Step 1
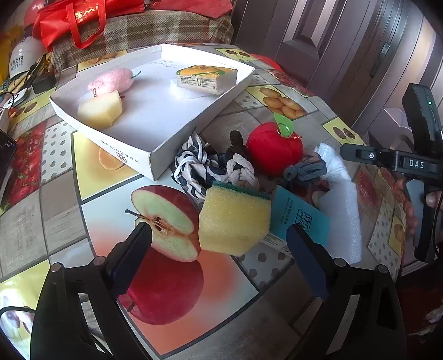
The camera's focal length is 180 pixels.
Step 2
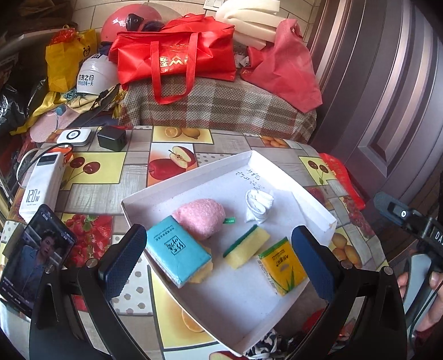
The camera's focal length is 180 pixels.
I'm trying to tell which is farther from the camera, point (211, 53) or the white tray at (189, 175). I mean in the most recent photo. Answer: point (211, 53)
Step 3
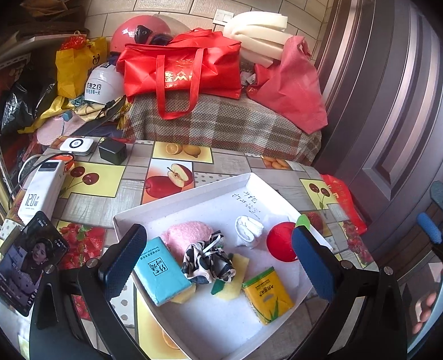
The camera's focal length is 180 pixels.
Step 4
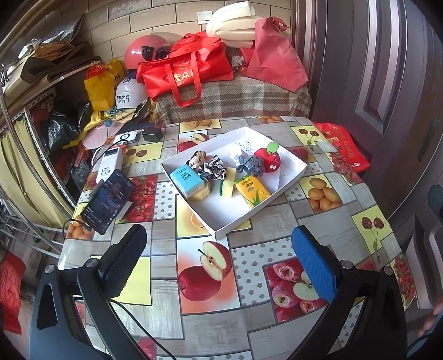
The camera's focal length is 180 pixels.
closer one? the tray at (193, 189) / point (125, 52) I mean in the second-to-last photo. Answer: tray at (193, 189)
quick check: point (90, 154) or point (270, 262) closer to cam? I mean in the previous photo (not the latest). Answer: point (270, 262)
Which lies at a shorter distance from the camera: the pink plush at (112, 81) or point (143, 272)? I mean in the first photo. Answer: point (143, 272)
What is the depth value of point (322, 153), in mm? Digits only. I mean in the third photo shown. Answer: 679
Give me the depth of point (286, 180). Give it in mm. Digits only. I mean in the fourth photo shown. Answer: 444
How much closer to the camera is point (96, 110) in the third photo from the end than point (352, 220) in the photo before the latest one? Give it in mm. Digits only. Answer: 134
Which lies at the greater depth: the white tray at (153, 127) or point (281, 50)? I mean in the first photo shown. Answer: point (281, 50)
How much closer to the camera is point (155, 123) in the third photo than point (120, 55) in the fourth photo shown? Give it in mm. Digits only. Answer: 175
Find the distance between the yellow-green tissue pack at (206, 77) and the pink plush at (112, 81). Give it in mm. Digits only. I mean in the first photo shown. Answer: 141
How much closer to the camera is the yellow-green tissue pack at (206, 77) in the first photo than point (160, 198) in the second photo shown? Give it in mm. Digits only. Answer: 81
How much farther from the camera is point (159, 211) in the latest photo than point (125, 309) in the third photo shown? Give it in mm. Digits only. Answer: 235
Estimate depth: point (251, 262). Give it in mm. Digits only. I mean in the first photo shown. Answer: 144
